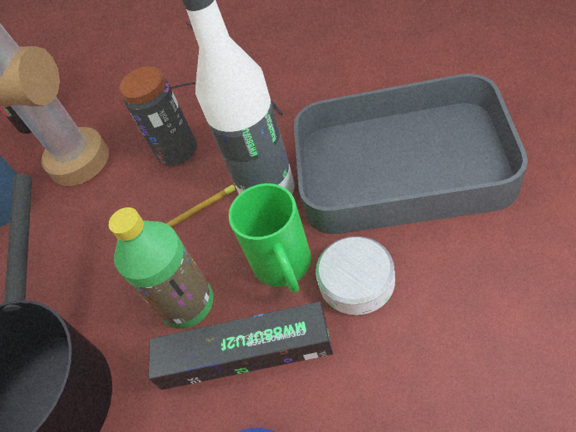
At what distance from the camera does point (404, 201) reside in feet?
1.989

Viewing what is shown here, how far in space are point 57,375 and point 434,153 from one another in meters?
0.537

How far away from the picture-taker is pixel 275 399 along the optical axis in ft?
1.801

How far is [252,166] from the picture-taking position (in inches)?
24.51

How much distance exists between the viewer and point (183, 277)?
555 millimetres

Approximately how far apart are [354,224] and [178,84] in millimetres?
431

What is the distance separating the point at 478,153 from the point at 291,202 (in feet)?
0.871

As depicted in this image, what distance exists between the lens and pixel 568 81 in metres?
0.724

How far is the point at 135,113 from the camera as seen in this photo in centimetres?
68.9

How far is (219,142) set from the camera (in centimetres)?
60.4

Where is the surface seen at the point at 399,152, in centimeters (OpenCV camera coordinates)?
(14.7, -8.4, 70.5)

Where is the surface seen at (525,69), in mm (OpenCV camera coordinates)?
(329, -204, 751)

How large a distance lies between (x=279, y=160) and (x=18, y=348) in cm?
38.9

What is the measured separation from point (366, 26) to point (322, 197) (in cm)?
35.5

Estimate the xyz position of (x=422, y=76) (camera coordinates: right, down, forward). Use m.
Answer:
(0.195, -0.203, 0.783)

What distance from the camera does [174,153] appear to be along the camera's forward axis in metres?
0.749

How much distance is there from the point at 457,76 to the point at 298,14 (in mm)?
355

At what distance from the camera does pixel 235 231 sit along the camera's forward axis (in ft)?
1.819
